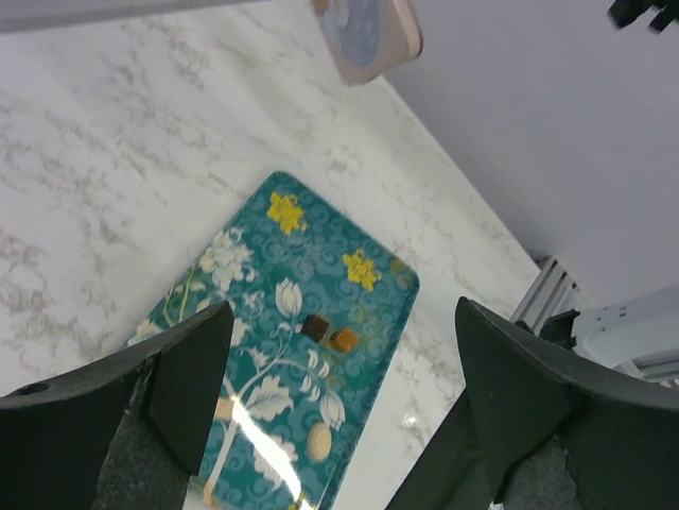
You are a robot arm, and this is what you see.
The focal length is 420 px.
The TCP must translate sideways to align with the teal tray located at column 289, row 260, by 7.0 cm to the left.
